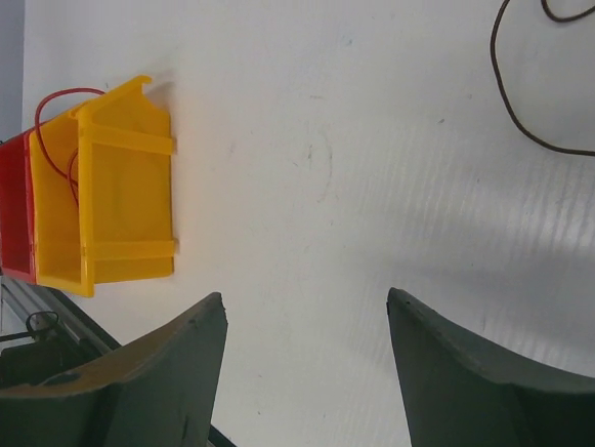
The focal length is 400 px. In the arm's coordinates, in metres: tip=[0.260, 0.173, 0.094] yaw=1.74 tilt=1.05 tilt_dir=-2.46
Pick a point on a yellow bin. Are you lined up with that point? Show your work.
Yellow bin: at (117, 238)
Going straight down, the gripper lands at: (411, 280)
Gap right in the image: about -0.224 m
Gap up in the image: about 0.024 m
Image right, in the arm's axes = (cos(yaw), sin(yaw)) = (cos(1.74), sin(1.74)) = (-0.168, 0.986)
Image up, in the arm's axes = (-sin(yaw), cos(yaw)) = (-0.986, -0.168)
Move = gap right * image right + gap up * image up = -0.224 * (-0.168, 0.986) + 0.024 * (-0.986, -0.168) = (0.014, -0.225) m
Goal = tip + move = (0.260, 0.173) + (0.014, -0.225) = (0.274, -0.052) m
Length of the move = sqrt(0.014^2 + (-0.225)^2) = 0.225 m
Lined up (within 0.02 m)? 0.225 >= 0.02, so no
